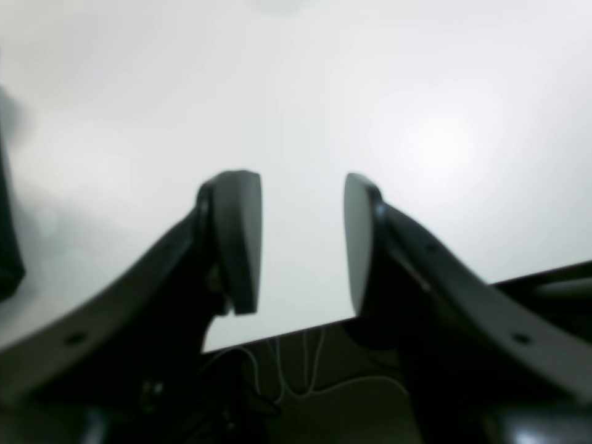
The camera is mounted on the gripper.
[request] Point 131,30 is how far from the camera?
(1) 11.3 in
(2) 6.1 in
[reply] (1) 11.3 in
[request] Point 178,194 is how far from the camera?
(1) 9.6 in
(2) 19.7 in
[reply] (1) 9.6 in
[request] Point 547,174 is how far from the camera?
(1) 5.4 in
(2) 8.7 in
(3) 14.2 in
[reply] (2) 8.7 in
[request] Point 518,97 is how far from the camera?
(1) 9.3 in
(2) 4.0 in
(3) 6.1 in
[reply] (1) 9.3 in
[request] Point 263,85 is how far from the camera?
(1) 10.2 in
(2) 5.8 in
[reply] (1) 10.2 in
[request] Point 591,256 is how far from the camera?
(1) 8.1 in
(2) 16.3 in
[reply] (1) 8.1 in
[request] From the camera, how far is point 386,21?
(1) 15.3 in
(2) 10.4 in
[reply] (2) 10.4 in
